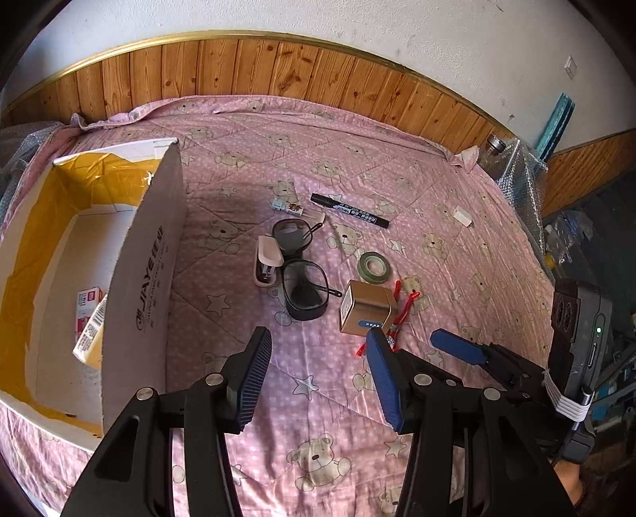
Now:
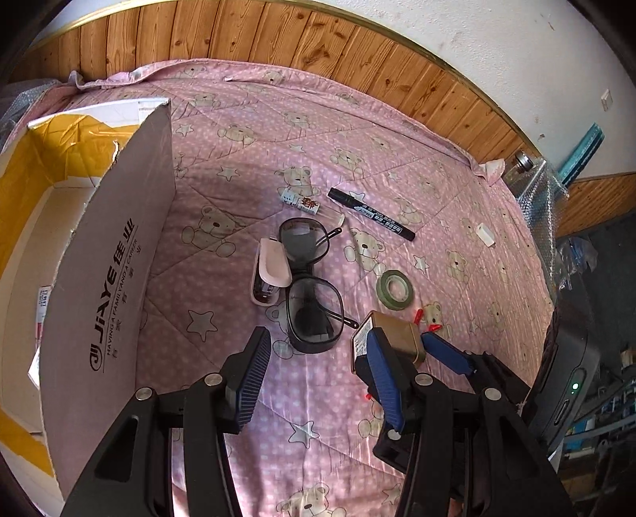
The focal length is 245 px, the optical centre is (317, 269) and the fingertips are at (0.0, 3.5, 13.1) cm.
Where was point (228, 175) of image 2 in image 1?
[228, 193]
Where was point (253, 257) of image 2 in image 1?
[254, 252]
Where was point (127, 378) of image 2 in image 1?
[159, 348]
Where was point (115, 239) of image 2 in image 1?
[152, 239]
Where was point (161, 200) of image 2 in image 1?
[178, 217]
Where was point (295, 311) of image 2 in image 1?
[291, 289]
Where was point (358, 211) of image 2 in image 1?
[337, 209]
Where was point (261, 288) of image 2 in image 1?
[261, 271]
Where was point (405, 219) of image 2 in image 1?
[380, 211]
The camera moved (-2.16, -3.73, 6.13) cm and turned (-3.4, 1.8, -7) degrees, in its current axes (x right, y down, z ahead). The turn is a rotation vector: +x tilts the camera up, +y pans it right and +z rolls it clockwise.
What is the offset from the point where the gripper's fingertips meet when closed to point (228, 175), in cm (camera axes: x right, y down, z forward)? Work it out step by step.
In image 1: (228, 193)
Lens distortion: significant, but it mostly cancels in the depth
Without the rotation = (228, 193) rotated by (3.4, -1.8, 7) degrees = (228, 165)
Shift in y = 165 - 175 = -10 px
Pixels from centre = 165 - 269 = -104 px
Depth = (focal length · move down - pixels from centre · move ahead) / shift = (245 · (-3.73) - (-104) · 6.13) / (-10) = (-913.85 - (-637.52)) / (-10) = -276.33 / (-10) = 27.6 cm
Right of the camera ≈ -11.2 cm
Down from the camera ≈ -11.9 cm
Offset = (right, down, depth) - fingertips = (-11.2, -11.9, 27.6) - (0.0, 3.5, 13.1) = (-11.2, -15.4, 14.5) cm
Between the fingers? no
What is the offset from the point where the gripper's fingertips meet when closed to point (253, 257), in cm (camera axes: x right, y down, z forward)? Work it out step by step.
In image 1: (254, 252)
Lens distortion: small
Without the rotation = (254, 252) rotated by (3.4, -1.8, 7) degrees = (249, 229)
Shift in y = 229 - 257 = -28 px
Pixels from centre = 229 - 269 = -40 px
Depth = (focal length · move down - pixels from centre · move ahead) / shift = (245 · (-3.73) - (-40) · 6.13) / (-28) = (-913.85 - (-245.2)) / (-28) = -668.65 / (-28) = 23.9 cm
Right of the camera ≈ -6.4 cm
Down from the camera ≈ -1.2 cm
Offset = (right, down, depth) - fingertips = (-6.4, -1.2, 23.9) - (0.0, 3.5, 13.1) = (-6.4, -4.7, 10.8) cm
Between the fingers? no
